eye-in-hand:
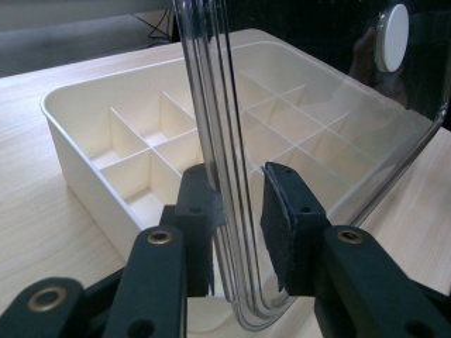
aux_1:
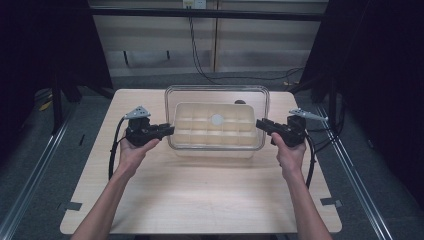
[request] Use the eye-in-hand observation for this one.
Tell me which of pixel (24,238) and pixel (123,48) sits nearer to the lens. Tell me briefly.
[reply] Going with pixel (24,238).
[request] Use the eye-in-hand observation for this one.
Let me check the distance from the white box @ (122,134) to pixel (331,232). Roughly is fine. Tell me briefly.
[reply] Around 23 cm.
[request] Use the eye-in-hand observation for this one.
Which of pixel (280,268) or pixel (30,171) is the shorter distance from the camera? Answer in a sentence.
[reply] It's pixel (280,268).
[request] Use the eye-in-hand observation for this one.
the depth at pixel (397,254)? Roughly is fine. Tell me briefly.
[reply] Approximately 29 cm.
